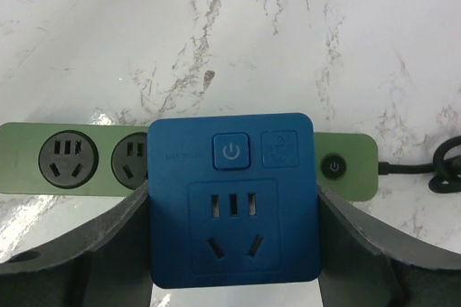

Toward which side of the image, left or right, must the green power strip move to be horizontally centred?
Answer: right
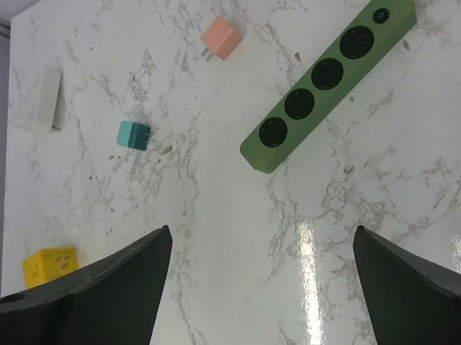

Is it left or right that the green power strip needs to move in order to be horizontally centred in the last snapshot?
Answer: left
